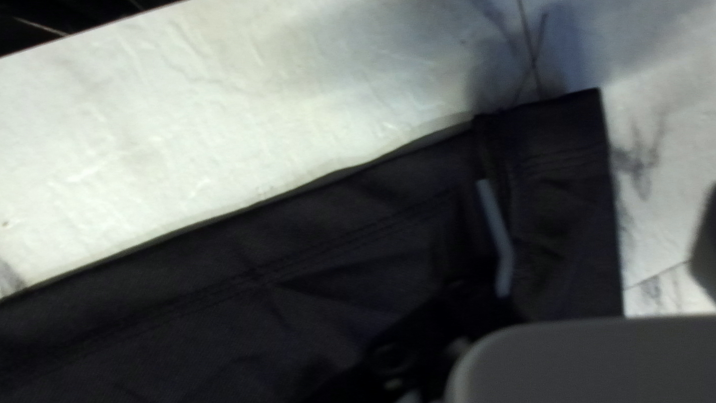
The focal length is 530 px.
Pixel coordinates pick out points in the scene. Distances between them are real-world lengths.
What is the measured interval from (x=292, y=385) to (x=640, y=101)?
166 millimetres

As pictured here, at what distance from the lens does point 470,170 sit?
182 millimetres

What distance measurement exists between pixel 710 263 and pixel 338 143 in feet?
0.375

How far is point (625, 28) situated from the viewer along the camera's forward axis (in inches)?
7.42

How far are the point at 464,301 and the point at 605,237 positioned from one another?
0.399 feet

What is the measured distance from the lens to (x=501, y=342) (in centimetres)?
7.5

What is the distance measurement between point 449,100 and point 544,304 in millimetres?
86

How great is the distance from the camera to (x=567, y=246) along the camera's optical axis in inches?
7.62

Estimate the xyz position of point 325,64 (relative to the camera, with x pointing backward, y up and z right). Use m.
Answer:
(-0.167, 0.043, -0.010)

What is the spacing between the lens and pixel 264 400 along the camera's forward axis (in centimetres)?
18.4

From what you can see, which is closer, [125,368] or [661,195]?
[125,368]

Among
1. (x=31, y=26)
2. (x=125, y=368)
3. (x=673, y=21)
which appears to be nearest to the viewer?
(x=31, y=26)

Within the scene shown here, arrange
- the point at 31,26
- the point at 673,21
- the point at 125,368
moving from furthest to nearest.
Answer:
the point at 673,21 → the point at 125,368 → the point at 31,26

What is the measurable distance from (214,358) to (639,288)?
6.70 inches

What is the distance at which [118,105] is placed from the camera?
0.514 feet

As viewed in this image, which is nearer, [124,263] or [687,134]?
[124,263]

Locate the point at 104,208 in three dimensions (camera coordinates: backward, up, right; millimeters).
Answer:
(-162, -2, -76)

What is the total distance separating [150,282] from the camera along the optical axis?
0.550 feet

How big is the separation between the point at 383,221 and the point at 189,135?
0.067m

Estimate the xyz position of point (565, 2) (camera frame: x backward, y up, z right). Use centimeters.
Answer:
(-18.1, 7.0, 7.3)

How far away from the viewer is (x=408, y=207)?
18.0 cm

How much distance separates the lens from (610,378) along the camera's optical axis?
0.067m
